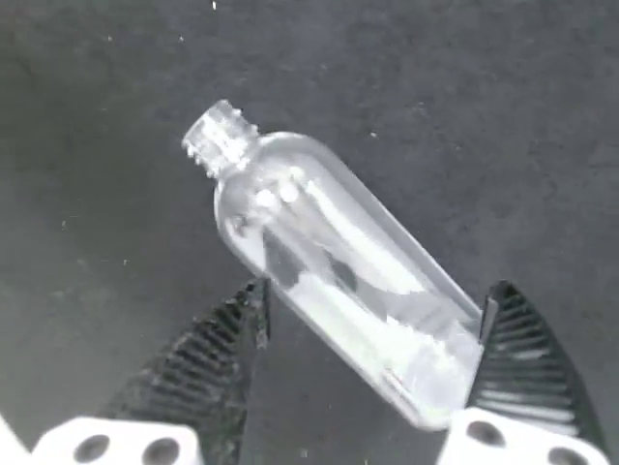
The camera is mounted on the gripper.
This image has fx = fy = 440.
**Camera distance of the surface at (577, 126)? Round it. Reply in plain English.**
The camera sees the surface at (577, 126) at a depth of 13 centimeters.

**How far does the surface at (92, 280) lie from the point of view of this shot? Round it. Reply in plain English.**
The distance between the lens and the surface at (92, 280) is 17 centimeters.

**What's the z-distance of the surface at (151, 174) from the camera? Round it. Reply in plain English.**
Along the camera's viewing axis, the surface at (151, 174) is 15 centimeters out.

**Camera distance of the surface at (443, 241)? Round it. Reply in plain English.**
The surface at (443, 241) appears at a camera distance of 15 centimeters.

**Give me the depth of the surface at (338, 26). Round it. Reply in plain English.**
From the lens, the surface at (338, 26) is about 13 centimeters away.

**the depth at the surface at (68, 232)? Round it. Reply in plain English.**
The distance from the camera to the surface at (68, 232) is 16 centimeters.

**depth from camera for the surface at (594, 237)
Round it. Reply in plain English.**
The depth of the surface at (594, 237) is 15 centimeters.

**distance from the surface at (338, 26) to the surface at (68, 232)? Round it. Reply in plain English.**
The direct distance between the surface at (338, 26) and the surface at (68, 232) works out to 12 centimeters.

